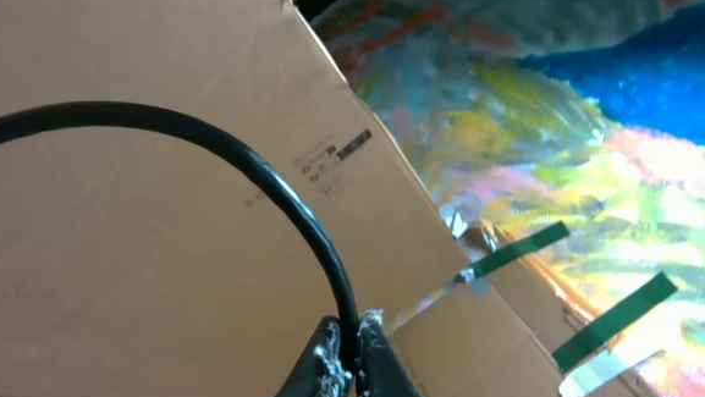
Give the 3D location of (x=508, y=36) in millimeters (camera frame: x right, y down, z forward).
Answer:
(599, -623, 1505)

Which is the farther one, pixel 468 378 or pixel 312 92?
pixel 468 378

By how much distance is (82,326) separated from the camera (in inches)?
24.98

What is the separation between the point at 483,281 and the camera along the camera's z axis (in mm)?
1080

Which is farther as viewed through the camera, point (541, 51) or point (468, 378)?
point (541, 51)

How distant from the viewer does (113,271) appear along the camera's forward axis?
0.59 meters

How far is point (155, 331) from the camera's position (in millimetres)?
716

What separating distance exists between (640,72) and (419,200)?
0.89 meters

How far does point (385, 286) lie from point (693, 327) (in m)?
0.66

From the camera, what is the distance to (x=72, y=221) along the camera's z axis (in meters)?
0.52

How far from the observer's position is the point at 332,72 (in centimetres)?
54.4

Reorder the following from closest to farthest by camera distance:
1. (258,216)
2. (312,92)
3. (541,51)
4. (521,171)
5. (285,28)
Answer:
1. (285,28)
2. (312,92)
3. (258,216)
4. (521,171)
5. (541,51)

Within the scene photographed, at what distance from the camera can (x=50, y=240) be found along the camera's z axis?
1.697ft

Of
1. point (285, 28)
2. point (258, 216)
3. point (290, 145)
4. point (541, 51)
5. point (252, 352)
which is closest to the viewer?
point (285, 28)

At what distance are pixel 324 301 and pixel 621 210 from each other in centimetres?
78.4

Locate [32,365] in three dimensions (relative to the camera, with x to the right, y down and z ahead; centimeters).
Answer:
(-51.5, 26.9, 63.8)

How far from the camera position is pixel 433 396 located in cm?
100.7

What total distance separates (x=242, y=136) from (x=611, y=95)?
3.740 ft

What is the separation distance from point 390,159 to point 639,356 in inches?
27.69

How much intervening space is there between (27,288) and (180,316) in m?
0.24

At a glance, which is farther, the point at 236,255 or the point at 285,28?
the point at 236,255

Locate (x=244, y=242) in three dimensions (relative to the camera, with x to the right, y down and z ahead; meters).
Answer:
(-0.182, 0.074, 0.674)

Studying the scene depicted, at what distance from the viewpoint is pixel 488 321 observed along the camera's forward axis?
1025mm
